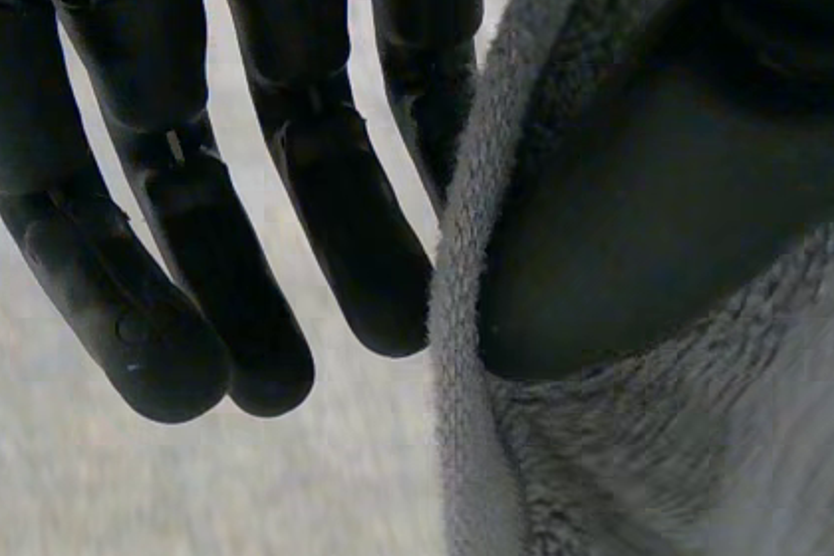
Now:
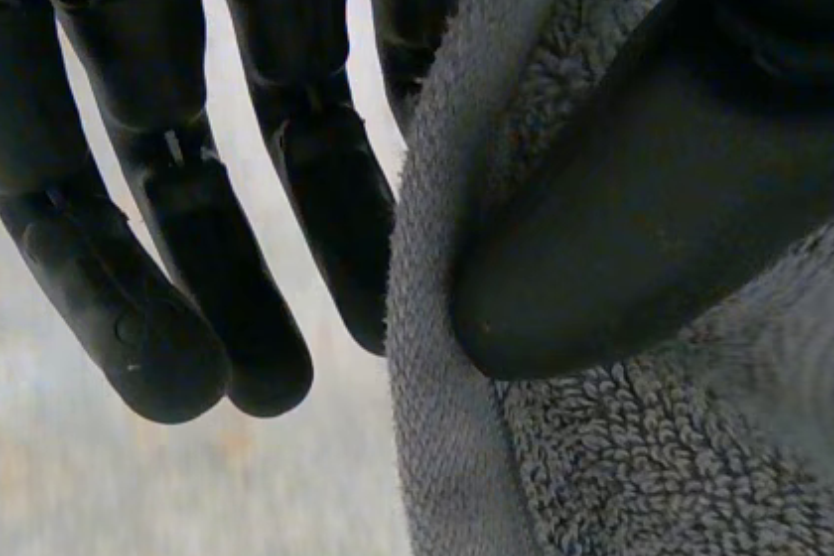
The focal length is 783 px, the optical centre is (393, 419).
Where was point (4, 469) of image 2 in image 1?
out of view
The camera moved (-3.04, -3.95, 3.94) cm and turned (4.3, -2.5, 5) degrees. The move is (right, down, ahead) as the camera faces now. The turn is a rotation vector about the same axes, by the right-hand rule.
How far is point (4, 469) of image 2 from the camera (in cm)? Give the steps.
Same point in image 1: out of view, so can't triangulate
Depth ≈ 50.5 cm
